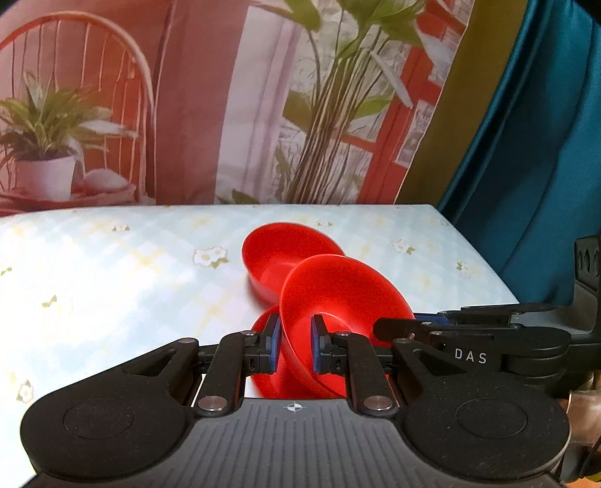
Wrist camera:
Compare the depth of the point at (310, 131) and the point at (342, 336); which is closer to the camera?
the point at (342, 336)

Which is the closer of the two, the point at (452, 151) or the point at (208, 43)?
the point at (208, 43)

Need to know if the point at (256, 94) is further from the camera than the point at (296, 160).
no

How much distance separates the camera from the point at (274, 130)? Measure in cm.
about 44.5 cm

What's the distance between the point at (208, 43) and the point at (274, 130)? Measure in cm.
about 19.0 cm

